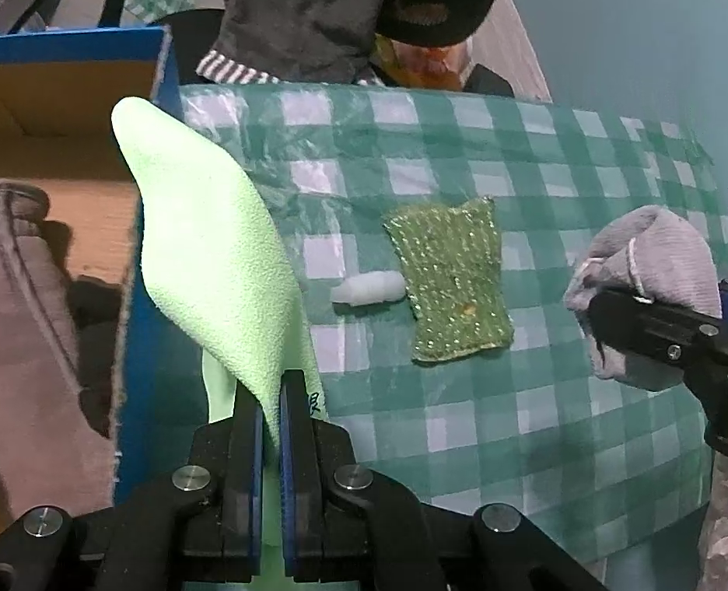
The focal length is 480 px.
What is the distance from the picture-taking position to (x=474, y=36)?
1.033 metres

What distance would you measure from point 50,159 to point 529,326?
1.202 ft

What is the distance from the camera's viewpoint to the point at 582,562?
302 mm

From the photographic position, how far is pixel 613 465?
32.7cm

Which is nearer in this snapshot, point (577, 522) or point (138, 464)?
point (138, 464)

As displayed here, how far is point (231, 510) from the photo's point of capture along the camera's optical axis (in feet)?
0.244

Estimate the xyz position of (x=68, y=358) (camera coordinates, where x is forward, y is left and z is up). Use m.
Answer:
(0.226, 0.161, -0.038)

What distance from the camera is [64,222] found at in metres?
0.268

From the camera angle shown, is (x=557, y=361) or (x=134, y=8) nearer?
(x=557, y=361)

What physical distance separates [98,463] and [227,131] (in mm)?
236

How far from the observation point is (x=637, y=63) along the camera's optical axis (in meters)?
0.562

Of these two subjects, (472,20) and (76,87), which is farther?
(472,20)

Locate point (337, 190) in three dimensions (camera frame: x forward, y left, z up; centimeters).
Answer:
(32.3, 1.7, 7.2)

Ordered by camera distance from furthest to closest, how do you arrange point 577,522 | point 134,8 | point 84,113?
point 134,8
point 577,522
point 84,113

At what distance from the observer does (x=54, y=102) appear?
239 millimetres

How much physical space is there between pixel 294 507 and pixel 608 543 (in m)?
0.359

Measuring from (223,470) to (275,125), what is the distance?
288 mm

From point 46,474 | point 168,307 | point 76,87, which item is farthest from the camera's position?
point 76,87

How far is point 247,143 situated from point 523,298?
228mm

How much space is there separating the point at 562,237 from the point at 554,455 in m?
0.167

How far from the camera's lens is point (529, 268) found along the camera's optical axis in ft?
1.137

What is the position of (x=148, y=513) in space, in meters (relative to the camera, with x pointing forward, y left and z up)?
(0.067, 0.034, -0.037)

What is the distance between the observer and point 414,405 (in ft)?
0.985
